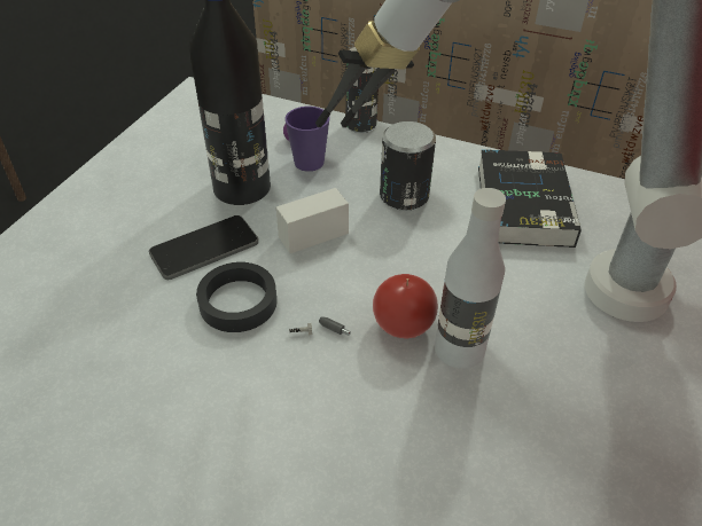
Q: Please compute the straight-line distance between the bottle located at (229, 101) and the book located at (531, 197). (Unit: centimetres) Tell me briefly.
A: Best guess: 43.9 centimetres.
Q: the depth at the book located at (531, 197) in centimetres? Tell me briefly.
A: Close to 95.5 centimetres.
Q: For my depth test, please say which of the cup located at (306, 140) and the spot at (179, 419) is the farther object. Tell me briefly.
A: That would be the cup located at (306, 140).
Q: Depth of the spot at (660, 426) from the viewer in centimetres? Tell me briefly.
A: Depth: 73.0 centimetres.
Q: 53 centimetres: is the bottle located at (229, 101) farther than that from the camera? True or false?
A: True
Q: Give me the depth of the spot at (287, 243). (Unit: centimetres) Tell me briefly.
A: 90.8 centimetres or so.
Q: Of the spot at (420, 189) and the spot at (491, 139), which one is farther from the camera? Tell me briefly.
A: The spot at (491, 139) lies farther out.
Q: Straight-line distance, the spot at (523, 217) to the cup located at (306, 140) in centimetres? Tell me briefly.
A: Roughly 33.4 centimetres.
